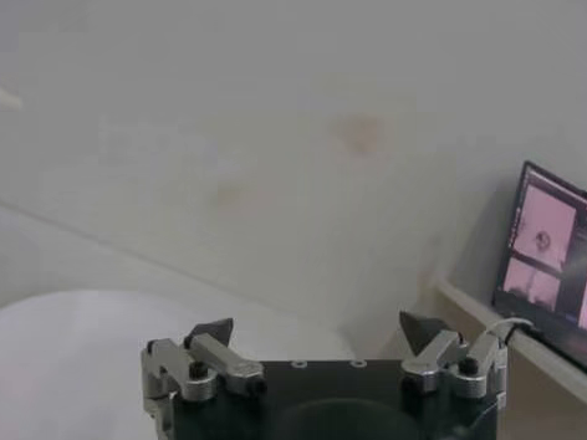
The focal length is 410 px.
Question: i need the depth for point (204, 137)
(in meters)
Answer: 0.643 meters.

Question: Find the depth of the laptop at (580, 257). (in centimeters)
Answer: 69.4 centimeters.

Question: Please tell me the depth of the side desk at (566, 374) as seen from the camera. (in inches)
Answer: 16.4 inches.

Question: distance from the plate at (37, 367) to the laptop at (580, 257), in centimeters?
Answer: 79.3 centimeters.

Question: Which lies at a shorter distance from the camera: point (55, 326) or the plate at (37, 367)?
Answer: The plate at (37, 367).

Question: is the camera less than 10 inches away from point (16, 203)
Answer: No.

